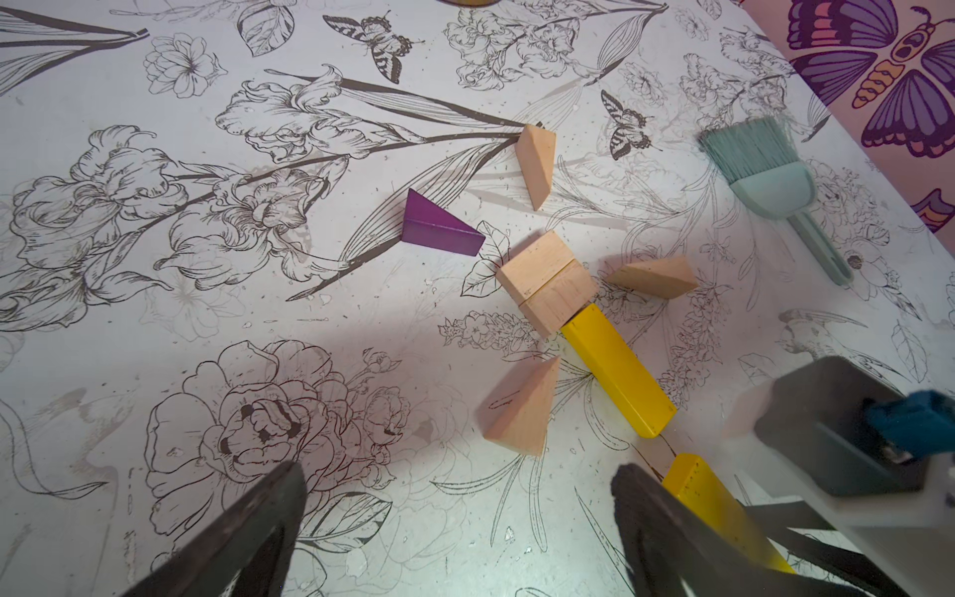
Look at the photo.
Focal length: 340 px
The physical width of the yellow bar @ column 624, row 378 comes out to 3.2 cm.
The photo places the yellow bar @ column 624, row 378 at a depth of 23.8 cm.
Straight-line distance, the yellow bar @ column 624, row 378 to the teal brush @ column 751, row 152: 32.5 cm.
